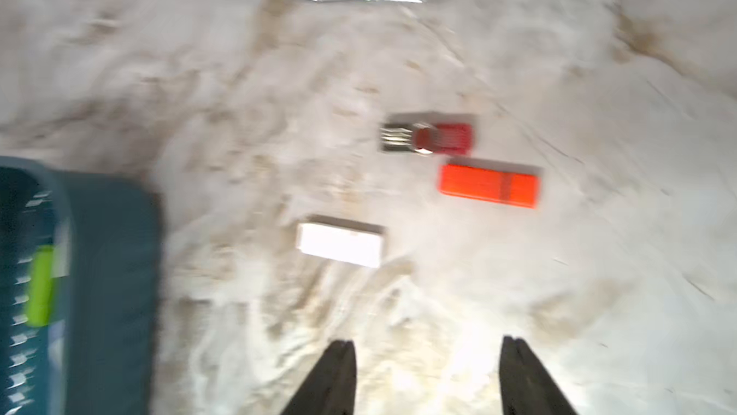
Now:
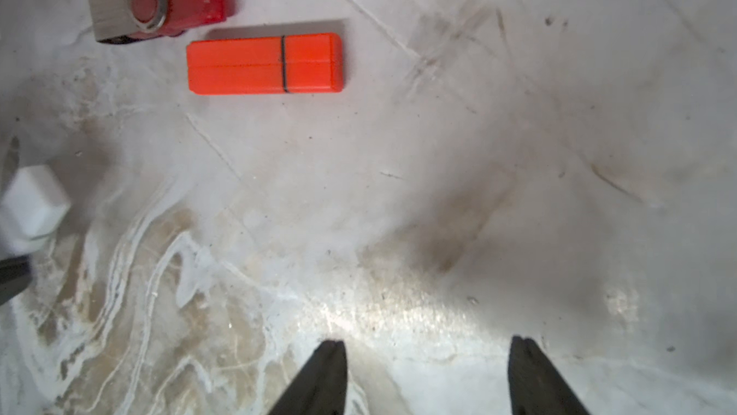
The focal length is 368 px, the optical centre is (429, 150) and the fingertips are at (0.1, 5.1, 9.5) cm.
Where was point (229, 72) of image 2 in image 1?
[467, 185]
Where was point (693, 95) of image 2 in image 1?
out of view
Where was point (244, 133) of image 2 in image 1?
[462, 220]
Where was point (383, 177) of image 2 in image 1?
[553, 261]
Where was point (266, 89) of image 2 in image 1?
[489, 199]
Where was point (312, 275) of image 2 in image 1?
[495, 316]
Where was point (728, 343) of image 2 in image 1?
out of view
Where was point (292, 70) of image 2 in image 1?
[507, 191]
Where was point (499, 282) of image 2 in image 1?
[622, 336]
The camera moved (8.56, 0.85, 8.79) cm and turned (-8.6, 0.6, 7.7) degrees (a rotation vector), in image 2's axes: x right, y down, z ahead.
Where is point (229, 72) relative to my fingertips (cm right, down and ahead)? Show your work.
In image 1: (467, 185)
Lens distortion: small
Corrected for the turn = (467, 185) rotated by (8.6, -0.6, -7.7) degrees = (464, 125)
Shift in x = 464 - 229 = 235 px
Pixels from centre = 464 - 429 = 35 px
Depth = (focal length * move right - pixels from centre * move ahead) / shift = (368 * 8.56 - 35 * 8.79) / 235 = (3150.08 - 307.65) / 235 = 2842.43 / 235 = 12.1 cm
Right of the camera ~ -6.6 cm
Down from the camera ~ -2.4 cm
Offset = (right, down, depth) - fingertips = (-6.6, -2.4, 12.1) - (0.1, 5.1, 9.5) = (-6.7, -7.5, 2.6) cm
Is that point where the fingertips would close? no
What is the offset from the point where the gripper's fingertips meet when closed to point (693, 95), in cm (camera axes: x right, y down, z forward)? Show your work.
In image 1: out of view, so can't triangulate
Estimated depth ~ 9.5 cm
Right of the camera = (x - centre x) * depth / focal length = (693 - 429) * 9.5 / 368 = 6.8 cm
Down from the camera = (y - centre y) * depth / focal length = (95 - 150) * 9.5 / 368 = -1.4 cm
Offset = (right, down, depth) - fingertips = (6.8, -1.4, 9.5) - (0.1, 5.1, 9.5) = (6.7, -6.5, 0.0) cm
Is that point where the fingertips would close? no
